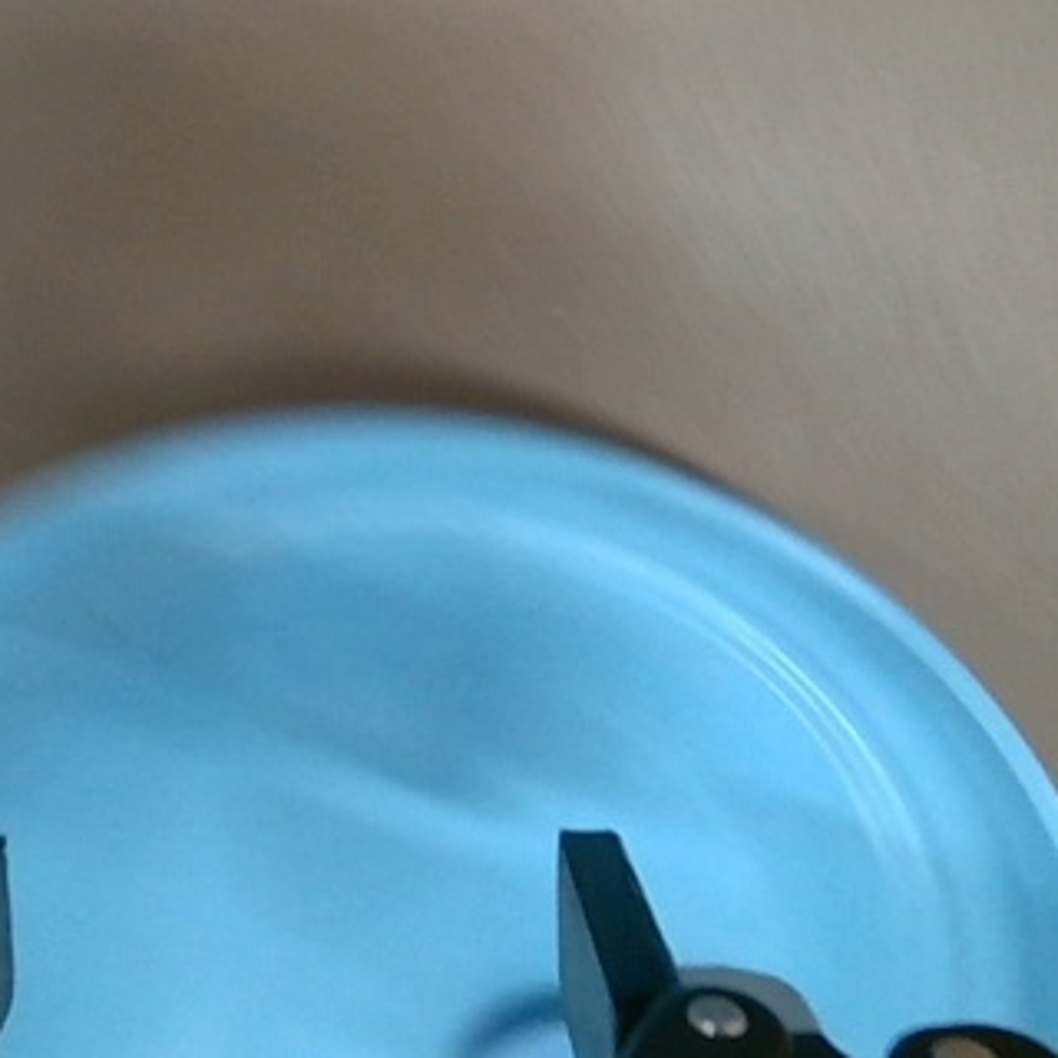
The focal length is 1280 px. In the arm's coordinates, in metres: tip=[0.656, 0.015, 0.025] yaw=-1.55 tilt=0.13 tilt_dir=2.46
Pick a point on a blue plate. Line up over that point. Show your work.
Blue plate: pixel (391, 613)
Spot straight below the gripper: (302, 796)
Gap right in the image ≈ 0.014 m
Gap up in the image ≈ 0.029 m
Image right, in the arm's axes = (cos(yaw), sin(yaw)) = (cos(-1.55), sin(-1.55)) = (0.021, -1.000)
Image up, in the arm's axes = (-sin(yaw), cos(yaw)) = (1.000, 0.021)
Move = gap right × image right + gap up × image up = 0.014 × (0.021, -1.000) + 0.029 × (1.000, 0.021) = (0.029, -0.013) m
New position = tip + move = (0.656, 0.015) + (0.029, -0.013) = (0.685, 0.002) m
Length of the move = √(0.029² + (-0.013)²) = 0.032 m
Lined up already (within 0.02 m)? 0.032 ≥ 0.02, so no
